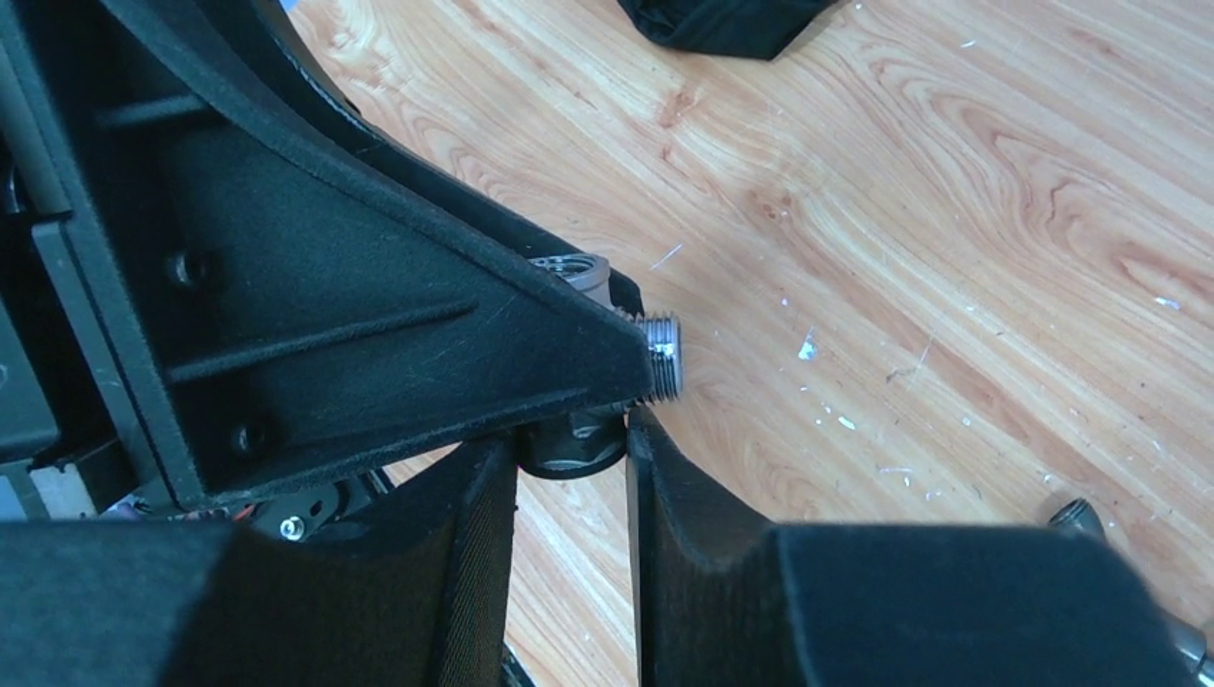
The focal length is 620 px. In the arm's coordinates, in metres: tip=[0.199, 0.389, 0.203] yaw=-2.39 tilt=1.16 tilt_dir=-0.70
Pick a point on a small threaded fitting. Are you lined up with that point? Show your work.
Small threaded fitting: at (659, 325)
Where the gripper would land, going straight down: (576, 420)
Error right in the picture: about 0.026 m
Error up in the picture: about 0.014 m
Picture right, in the arm's axes = (cos(yaw), sin(yaw)) = (cos(-2.39), sin(-2.39)) = (-0.731, -0.683)
Picture up, in the arm's axes = (-sin(yaw), cos(yaw)) = (0.683, -0.731)
Move = error right * picture right + error up * picture up = 0.026 * (-0.731, -0.683) + 0.014 * (0.683, -0.731) = (-0.009, -0.028) m
Goal = tip + move = (0.199, 0.389) + (-0.009, -0.028) = (0.190, 0.361) m
Length of the move = sqrt((-0.009)^2 + (-0.028)^2) = 0.029 m
Lined up (within 0.02 m)? 0.029 >= 0.02, so no
